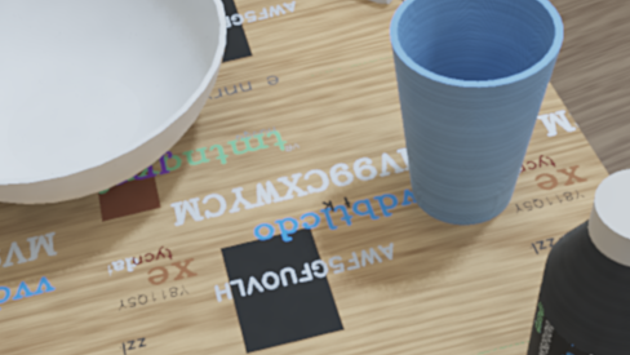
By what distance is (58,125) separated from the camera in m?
0.528

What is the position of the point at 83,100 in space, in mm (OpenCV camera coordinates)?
(-135, -45, 541)

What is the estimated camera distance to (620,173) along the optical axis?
1.028ft

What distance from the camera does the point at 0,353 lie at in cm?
43.4

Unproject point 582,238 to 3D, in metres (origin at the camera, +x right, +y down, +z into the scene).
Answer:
(0.089, 0.020, 0.321)

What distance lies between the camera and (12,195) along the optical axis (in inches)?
17.17

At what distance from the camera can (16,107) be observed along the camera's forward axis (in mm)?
540

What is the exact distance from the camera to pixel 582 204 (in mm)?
472

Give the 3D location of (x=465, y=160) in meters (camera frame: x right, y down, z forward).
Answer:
(0.066, -0.007, 0.425)

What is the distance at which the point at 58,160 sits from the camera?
1.672ft

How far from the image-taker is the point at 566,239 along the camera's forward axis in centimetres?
33.5

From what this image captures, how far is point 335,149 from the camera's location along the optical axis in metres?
0.507
